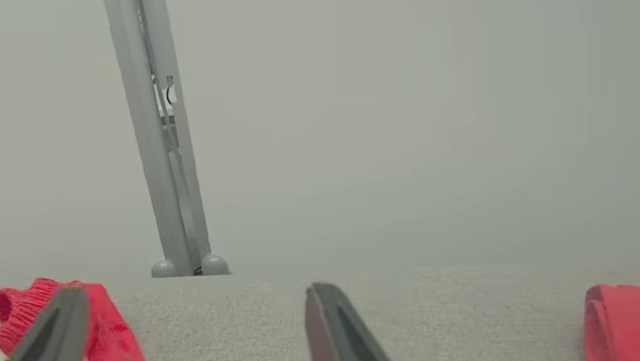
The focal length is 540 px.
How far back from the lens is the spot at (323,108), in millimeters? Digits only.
696

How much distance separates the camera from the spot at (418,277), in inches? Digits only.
16.6

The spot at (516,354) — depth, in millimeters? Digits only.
317

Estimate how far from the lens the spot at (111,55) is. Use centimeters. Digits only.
67.2

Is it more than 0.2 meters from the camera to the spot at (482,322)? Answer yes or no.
yes

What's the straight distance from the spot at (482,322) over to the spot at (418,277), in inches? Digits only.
3.0

